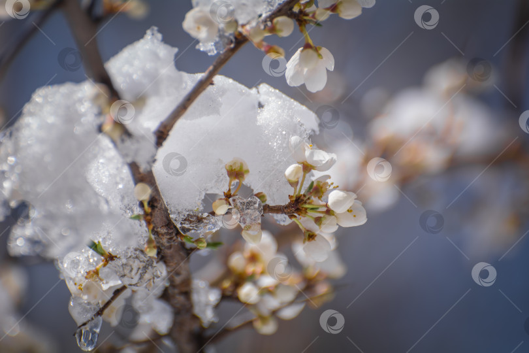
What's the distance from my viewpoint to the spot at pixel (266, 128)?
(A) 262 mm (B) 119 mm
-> B
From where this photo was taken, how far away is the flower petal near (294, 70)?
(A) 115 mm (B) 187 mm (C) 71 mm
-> A
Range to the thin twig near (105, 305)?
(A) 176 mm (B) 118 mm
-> B
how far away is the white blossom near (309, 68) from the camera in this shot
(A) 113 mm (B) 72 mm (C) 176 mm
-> A
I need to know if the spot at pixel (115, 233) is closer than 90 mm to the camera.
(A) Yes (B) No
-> B
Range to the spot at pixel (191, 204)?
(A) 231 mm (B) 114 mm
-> B
